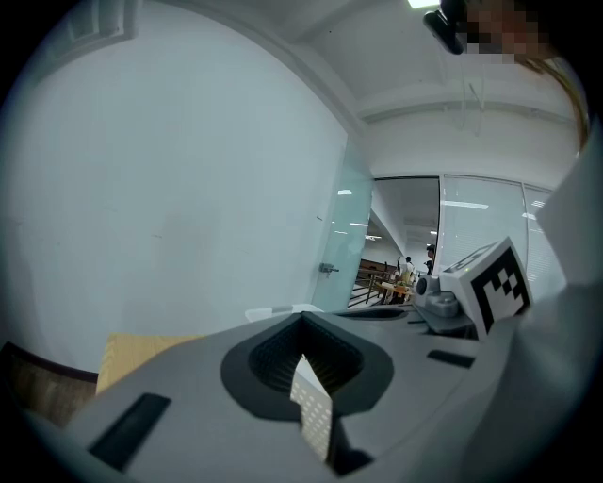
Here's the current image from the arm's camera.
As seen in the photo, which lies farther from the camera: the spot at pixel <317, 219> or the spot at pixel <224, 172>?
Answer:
the spot at pixel <317, 219>
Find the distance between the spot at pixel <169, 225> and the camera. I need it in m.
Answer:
approximately 0.510 m
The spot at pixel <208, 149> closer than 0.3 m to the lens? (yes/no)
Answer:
no
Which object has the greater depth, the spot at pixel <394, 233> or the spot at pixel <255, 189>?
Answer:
the spot at pixel <394, 233>
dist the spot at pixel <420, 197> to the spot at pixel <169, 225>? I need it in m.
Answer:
approximately 2.989 m
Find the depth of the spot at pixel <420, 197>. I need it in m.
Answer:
approximately 1.881 m
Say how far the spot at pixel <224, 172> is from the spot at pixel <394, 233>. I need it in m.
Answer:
approximately 4.184 m
